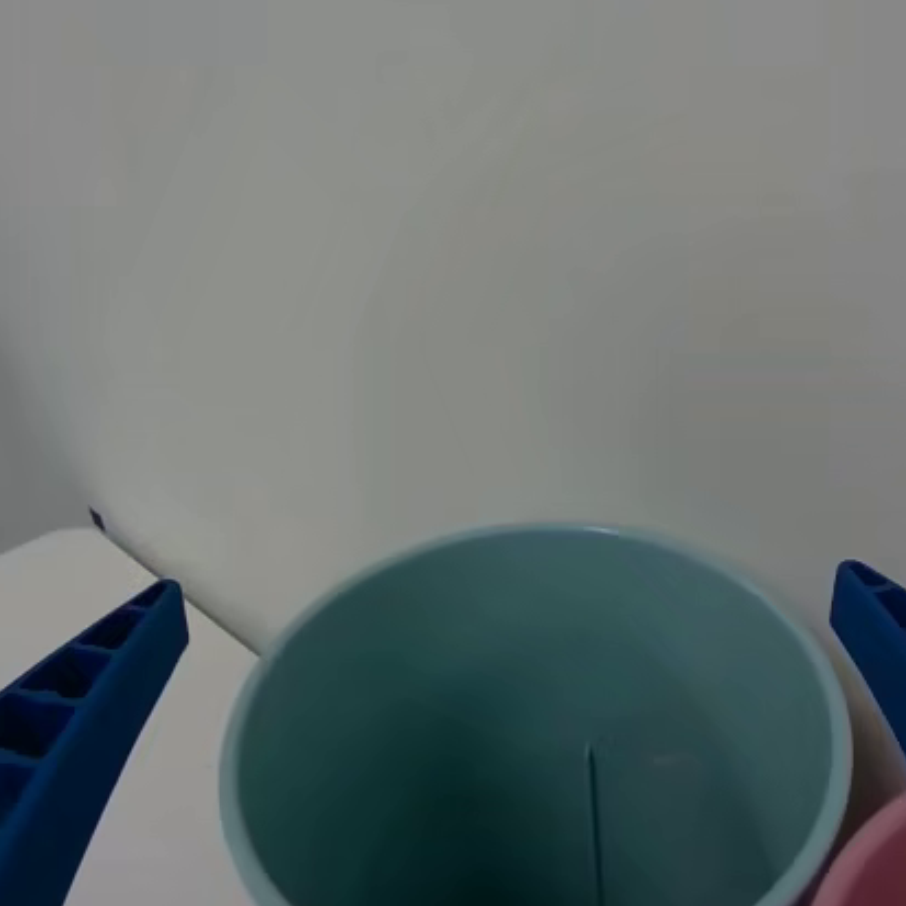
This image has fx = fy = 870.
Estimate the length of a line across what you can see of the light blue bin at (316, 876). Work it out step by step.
True size ≈ 15.3 cm
Edges: (220, 787), (850, 787)
Size in pixels = 850 - 220 = 630 px
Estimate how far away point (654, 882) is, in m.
0.339
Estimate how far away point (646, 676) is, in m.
0.305
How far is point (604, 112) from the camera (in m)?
0.262
